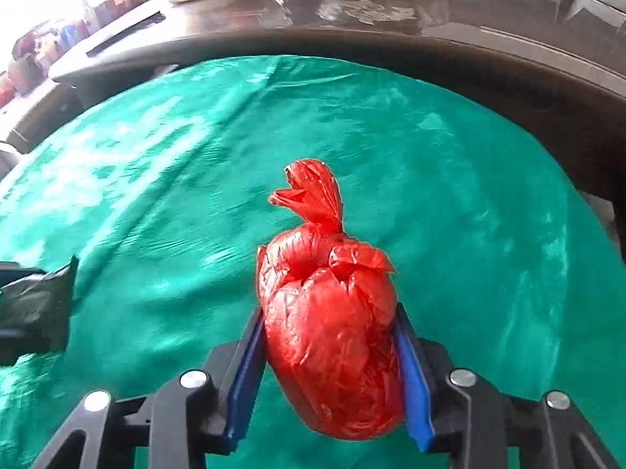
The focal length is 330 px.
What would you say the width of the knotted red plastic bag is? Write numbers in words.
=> Five centimetres.
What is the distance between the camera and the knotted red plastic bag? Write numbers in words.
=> Ten centimetres.
